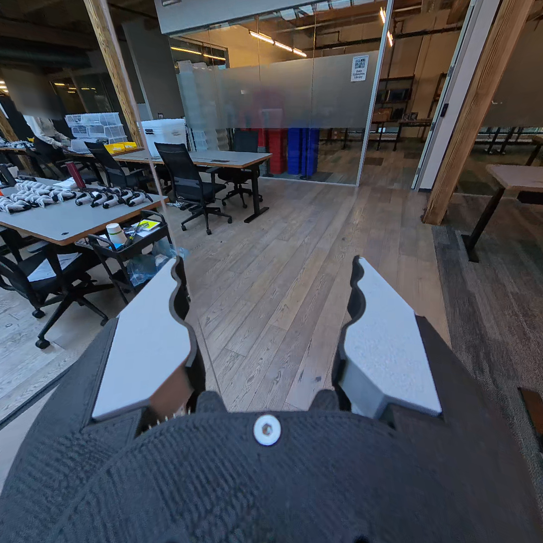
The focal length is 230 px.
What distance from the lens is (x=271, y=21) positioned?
11.372 ft

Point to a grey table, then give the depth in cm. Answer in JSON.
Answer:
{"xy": [73, 217], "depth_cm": 146.9}

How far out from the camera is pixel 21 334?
5.503 feet

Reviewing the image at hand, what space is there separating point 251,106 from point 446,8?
356.9 cm

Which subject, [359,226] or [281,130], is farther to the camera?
[281,130]

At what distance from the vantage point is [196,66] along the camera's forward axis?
167.72 inches

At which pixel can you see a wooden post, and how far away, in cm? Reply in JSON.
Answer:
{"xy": [467, 117], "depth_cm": 219.1}

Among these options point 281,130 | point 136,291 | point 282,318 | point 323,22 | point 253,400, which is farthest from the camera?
point 281,130

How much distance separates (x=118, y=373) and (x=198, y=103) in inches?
232.24

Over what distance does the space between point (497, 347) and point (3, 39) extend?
9189mm

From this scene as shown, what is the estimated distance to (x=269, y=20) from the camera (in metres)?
3.464

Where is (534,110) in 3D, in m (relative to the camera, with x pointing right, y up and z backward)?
(3.306, 2.026, -2.865)

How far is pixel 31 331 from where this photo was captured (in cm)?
170.4

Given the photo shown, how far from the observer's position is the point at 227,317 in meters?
1.731

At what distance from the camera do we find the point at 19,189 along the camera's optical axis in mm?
2009

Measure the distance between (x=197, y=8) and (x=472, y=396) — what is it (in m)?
5.848

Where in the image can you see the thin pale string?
(160, 191)

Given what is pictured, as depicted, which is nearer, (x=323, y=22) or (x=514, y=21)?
(x=514, y=21)

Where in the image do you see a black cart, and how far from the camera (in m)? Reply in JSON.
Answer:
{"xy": [129, 243], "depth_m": 1.323}

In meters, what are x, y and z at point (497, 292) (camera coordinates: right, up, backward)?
(1.825, -0.170, -1.838)

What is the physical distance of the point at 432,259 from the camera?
2.236m
